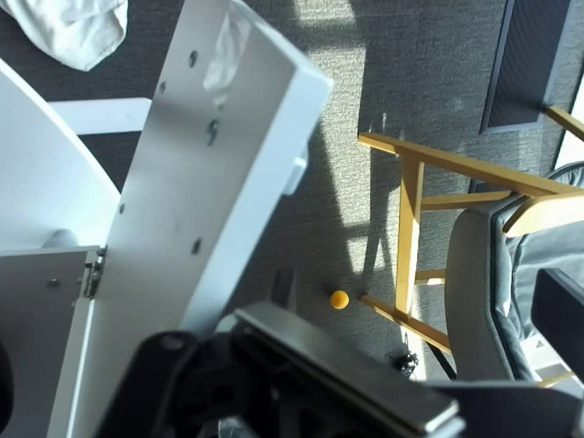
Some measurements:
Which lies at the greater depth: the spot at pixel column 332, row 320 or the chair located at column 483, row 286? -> the spot at pixel column 332, row 320
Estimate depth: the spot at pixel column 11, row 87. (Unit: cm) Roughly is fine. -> 43 cm
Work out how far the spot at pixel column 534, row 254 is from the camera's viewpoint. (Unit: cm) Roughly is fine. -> 107 cm
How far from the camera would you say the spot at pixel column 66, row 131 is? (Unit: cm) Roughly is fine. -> 46 cm
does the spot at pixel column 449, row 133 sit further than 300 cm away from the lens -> no
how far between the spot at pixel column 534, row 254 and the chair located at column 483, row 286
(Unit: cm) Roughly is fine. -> 29 cm
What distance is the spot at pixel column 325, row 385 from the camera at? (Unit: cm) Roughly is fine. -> 8 cm
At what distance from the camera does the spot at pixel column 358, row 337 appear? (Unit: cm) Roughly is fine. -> 201 cm
